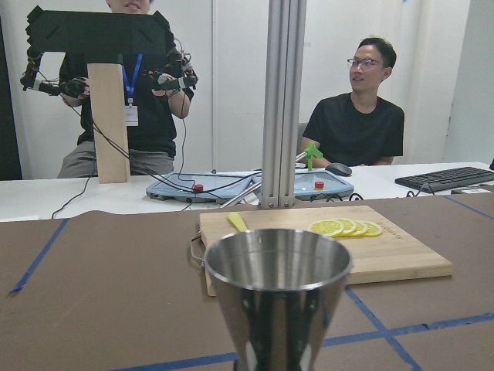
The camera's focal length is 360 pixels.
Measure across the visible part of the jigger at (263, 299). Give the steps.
Real size ≈ 3.6 cm
Opposite edges: (218, 299), (337, 299)
Size in the image = 337 - 218 = 119 px
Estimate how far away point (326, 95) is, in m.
2.680
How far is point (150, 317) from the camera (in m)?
0.393
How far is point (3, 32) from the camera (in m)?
2.097
